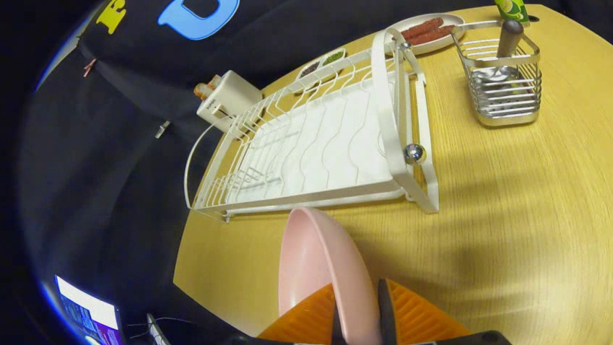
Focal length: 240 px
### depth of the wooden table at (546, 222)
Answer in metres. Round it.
approx. 0.11 m

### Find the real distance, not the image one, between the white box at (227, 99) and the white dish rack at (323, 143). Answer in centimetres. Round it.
approx. 35 cm

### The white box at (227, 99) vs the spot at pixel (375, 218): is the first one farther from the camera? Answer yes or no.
yes

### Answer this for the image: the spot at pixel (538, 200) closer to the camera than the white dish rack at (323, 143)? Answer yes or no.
yes

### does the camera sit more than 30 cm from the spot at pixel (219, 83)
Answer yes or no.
yes

